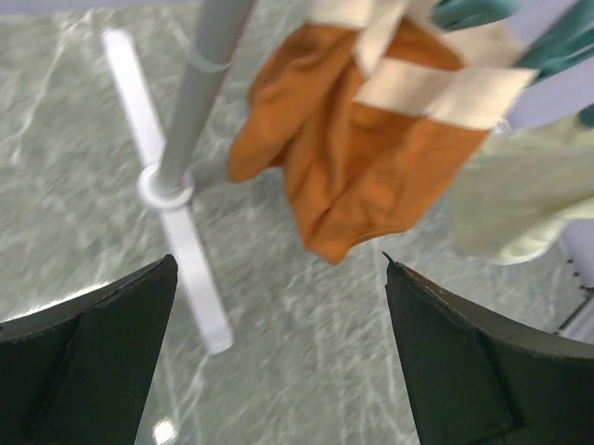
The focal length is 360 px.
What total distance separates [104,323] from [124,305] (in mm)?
11

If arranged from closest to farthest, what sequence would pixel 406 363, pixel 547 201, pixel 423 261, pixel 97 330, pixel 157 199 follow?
pixel 97 330 → pixel 406 363 → pixel 547 201 → pixel 157 199 → pixel 423 261

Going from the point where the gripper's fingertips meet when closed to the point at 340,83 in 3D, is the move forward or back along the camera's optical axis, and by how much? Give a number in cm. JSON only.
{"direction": "forward", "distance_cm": 7.8}

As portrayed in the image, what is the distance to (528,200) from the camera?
1.030 feet

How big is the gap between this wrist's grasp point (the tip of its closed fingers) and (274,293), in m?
0.304

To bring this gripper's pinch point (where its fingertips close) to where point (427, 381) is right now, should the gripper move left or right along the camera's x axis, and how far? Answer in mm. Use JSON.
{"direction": "right", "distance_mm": 44}

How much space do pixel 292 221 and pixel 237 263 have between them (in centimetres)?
9.4

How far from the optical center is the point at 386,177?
257 millimetres

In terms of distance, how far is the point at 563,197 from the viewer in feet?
0.935

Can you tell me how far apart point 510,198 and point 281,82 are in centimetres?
24.3

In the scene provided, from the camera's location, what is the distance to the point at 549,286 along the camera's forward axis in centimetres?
67.7

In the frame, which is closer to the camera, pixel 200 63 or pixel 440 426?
pixel 440 426

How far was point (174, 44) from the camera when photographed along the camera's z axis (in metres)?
0.456

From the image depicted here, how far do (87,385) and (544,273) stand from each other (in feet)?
2.587

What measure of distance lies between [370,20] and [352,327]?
380 millimetres

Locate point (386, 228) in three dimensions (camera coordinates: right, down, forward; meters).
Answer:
(0.072, 0.003, 0.288)

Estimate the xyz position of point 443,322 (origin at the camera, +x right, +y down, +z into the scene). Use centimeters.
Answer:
(3.8, 2.5, 9.3)

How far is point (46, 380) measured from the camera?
0.240ft

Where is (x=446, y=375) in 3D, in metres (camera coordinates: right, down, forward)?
(0.038, 0.038, 0.090)

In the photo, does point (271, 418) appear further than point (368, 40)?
Yes

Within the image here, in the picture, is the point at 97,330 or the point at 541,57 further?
the point at 541,57

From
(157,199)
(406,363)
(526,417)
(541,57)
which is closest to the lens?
(526,417)

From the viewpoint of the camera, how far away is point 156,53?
1.455 ft

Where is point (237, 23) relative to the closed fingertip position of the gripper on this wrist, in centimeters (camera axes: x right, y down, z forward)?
(-2.1, -11.1, 1.7)

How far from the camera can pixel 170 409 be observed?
0.372m

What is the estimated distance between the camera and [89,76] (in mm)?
405

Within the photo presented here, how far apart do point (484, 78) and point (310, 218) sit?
0.168 meters
